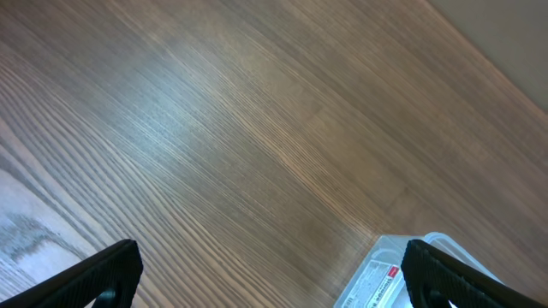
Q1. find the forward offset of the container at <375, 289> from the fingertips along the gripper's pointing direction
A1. 0.124 meters

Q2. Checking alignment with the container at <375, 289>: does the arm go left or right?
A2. right

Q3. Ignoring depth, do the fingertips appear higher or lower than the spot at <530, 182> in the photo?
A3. lower

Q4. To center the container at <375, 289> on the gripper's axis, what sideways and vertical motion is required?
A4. 0.104 meters to the right / 0.177 meters down

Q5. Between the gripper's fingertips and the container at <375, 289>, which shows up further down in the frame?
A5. the container at <375, 289>

